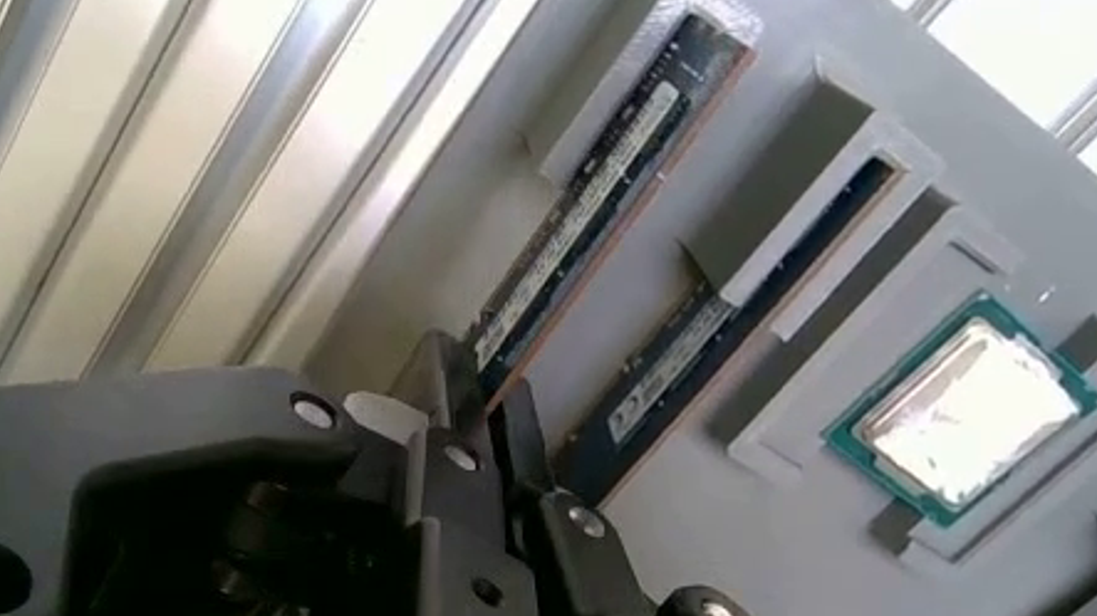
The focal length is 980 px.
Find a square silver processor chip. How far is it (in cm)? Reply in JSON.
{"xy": [984, 399], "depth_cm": 17.7}
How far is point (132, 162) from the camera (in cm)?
17.3
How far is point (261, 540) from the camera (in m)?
0.11
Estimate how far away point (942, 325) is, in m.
0.17
